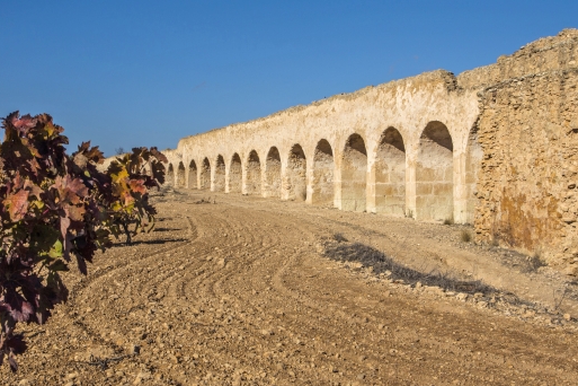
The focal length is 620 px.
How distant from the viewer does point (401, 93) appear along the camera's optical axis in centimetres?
1597

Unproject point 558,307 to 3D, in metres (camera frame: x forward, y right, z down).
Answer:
(6.59, 2.90, 1.23)

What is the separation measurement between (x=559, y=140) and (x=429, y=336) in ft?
14.7

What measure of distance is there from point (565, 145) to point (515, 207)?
4.77 feet

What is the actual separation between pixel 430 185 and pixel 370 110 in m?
3.20

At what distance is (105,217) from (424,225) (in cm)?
1254

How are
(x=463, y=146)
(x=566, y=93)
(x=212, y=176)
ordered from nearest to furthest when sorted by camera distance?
1. (x=566, y=93)
2. (x=463, y=146)
3. (x=212, y=176)

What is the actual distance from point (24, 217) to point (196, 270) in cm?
588

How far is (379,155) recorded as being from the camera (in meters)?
17.3

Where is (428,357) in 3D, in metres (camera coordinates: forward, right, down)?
(4.50, 1.02, 1.20)

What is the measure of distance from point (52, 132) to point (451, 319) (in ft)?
14.8

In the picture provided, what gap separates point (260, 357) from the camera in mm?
4415

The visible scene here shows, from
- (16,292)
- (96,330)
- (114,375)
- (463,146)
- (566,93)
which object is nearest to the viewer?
(16,292)

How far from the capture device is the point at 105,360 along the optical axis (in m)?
4.31

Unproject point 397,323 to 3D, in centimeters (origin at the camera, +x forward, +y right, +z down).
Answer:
(534, 94, 113)

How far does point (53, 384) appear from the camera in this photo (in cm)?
390

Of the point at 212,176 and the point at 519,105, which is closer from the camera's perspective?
the point at 519,105

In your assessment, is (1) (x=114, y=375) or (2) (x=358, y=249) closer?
(1) (x=114, y=375)

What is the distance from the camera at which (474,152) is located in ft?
44.9

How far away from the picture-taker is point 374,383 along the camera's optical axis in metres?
3.99

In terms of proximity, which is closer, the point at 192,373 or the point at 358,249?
the point at 192,373

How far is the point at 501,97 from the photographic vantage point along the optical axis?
9.49 metres

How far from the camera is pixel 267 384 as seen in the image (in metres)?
3.94
